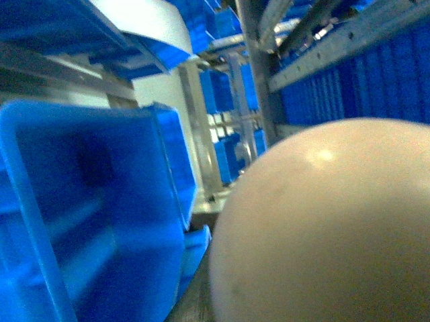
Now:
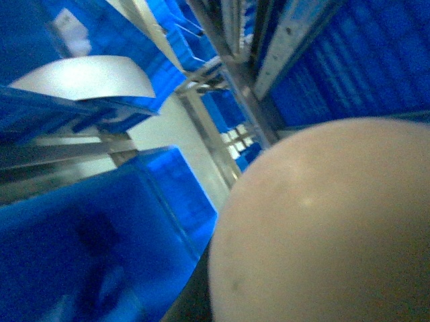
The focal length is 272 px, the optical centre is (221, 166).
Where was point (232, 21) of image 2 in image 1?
[278, 8]
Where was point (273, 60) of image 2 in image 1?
[314, 57]
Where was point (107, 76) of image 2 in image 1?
[152, 18]
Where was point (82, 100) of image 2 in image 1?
[124, 33]
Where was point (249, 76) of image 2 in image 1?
[266, 67]
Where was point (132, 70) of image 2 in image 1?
[174, 21]
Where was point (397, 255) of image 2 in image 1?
on the gripper
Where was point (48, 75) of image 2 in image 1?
out of view
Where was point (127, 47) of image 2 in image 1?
out of view
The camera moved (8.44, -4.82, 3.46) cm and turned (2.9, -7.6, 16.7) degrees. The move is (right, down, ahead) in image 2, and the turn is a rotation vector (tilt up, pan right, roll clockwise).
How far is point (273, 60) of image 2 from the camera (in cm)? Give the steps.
Match in image 1: (314, 57)
Lens distortion: small
Without the rotation = (314, 57) rotated by (-2.9, 7.6, -16.7) degrees = (318, 40)
Disparity in x = 318 - 273 = 45 px
Pixels from centre = 318 - 221 = 97 px
Depth = (focal length * move right - pixels from centre * move ahead) / disparity = (272 * 8.44 - 97 * 3.46) / 45 = (2295.68 - 335.62) / 45 = 1960.06 / 45 = 43.6 cm
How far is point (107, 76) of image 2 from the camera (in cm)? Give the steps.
Match in image 1: (152, 18)
Lens distortion: small
Without the rotation = (152, 18) rotated by (-2.9, 7.6, -16.7) degrees = (155, 59)
Disparity in x = 155 - 107 = 48 px
Pixels from centre = 155 - 221 = -66 px
Depth = (focal length * move right - pixels from centre * move ahead) / disparity = (272 * 8.44 - (-66) * 3.46) / 48 = (2295.68 - (-228.36)) / 48 = 2524.04 / 48 = 52.6 cm
